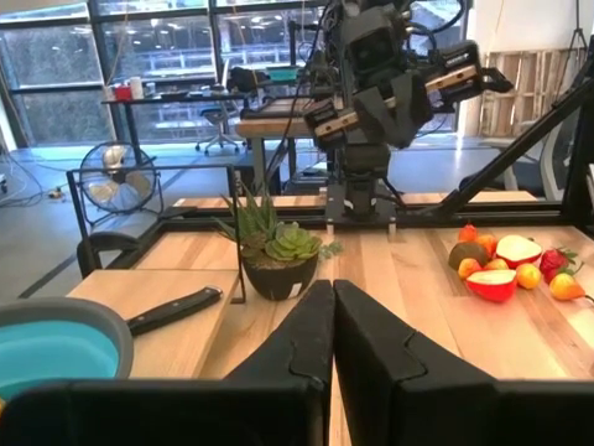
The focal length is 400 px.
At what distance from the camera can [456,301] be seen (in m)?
0.493

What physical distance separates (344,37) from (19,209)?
382.6 cm

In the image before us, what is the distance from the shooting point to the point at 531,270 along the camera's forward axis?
1.649 ft

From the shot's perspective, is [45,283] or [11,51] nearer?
[45,283]

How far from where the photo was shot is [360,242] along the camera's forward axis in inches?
26.23

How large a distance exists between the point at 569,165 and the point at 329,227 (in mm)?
410

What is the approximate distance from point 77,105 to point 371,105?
4.725 metres

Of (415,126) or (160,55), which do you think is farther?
(160,55)

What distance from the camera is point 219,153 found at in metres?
3.890

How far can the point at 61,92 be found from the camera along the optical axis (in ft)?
13.931

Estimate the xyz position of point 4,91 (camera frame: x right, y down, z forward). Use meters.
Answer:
(-3.026, -1.363, 4.140)

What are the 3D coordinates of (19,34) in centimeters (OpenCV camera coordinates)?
(-281.6, -191.3, 406.3)

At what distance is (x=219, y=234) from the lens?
28.41 inches

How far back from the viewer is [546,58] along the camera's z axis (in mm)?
3698

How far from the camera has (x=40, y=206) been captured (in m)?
3.443

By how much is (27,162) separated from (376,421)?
499.8cm

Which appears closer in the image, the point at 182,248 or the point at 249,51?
the point at 182,248

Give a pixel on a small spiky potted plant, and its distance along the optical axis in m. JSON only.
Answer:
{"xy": [280, 248], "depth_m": 0.506}
